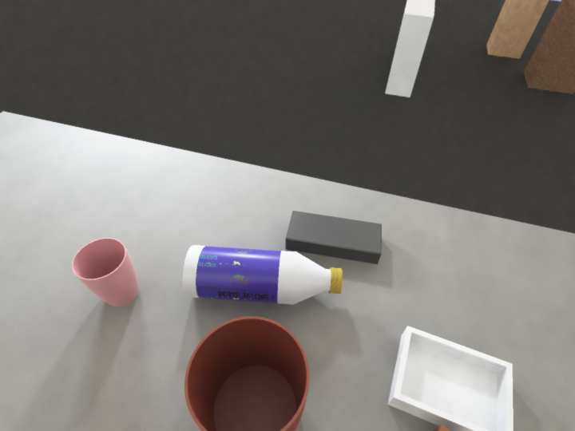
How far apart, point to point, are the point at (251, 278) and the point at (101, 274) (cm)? 19
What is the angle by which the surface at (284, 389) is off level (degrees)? 0
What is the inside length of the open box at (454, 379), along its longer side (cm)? 10
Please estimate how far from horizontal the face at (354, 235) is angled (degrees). 0
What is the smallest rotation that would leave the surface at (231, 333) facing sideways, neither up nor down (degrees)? 1
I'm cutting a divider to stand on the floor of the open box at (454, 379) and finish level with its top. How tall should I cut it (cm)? 2
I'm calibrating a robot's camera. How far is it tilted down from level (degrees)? 48
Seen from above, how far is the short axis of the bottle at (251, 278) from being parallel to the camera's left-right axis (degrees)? 87
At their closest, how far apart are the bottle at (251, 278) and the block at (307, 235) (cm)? 3
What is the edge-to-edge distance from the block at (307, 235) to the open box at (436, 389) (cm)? 10
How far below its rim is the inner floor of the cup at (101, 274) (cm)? 7
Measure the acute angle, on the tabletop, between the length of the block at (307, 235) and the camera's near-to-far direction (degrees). 80
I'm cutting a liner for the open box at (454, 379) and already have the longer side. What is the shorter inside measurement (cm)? 7
